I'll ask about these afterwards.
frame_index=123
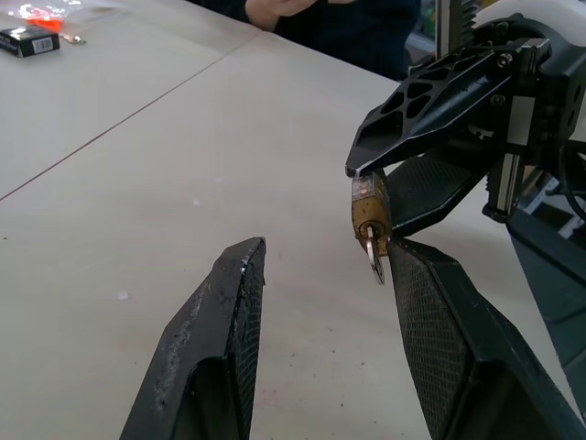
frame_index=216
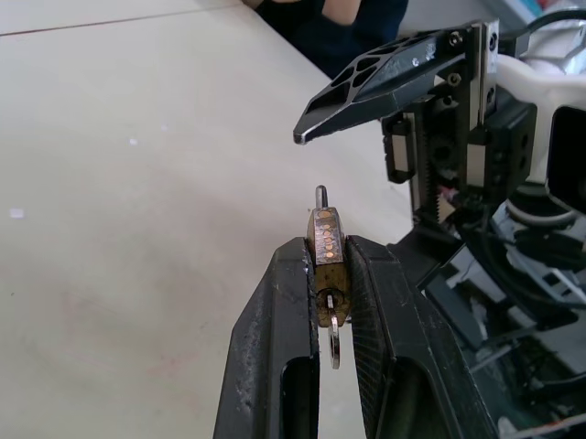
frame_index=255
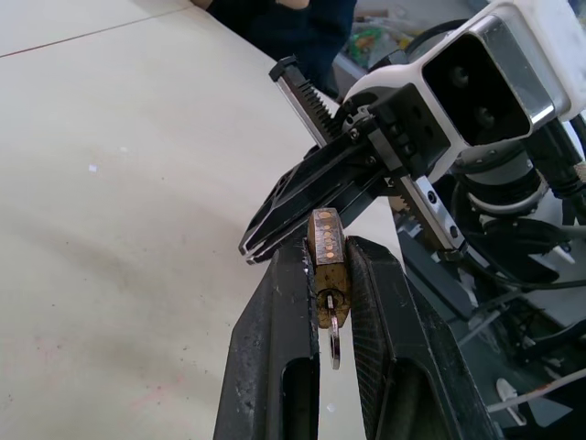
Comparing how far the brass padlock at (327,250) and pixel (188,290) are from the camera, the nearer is the brass padlock at (327,250).
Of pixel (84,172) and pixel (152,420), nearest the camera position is pixel (152,420).
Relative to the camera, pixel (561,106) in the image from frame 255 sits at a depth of 11 centimetres.
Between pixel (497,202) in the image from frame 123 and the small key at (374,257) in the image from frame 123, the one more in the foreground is the small key at (374,257) in the image from frame 123.
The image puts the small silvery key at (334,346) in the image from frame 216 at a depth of 9 centimetres.
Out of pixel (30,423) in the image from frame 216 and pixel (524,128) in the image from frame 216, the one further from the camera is pixel (524,128) in the image from frame 216.
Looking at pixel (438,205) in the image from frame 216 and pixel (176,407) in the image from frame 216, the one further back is pixel (438,205) in the image from frame 216.
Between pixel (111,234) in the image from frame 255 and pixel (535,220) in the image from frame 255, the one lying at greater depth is pixel (535,220) in the image from frame 255.
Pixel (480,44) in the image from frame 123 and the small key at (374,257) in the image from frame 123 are 10 centimetres apart.
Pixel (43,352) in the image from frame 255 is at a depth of 14 centimetres.
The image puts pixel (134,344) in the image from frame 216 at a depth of 15 centimetres.
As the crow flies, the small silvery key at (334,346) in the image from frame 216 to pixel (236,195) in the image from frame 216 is 19 centimetres.
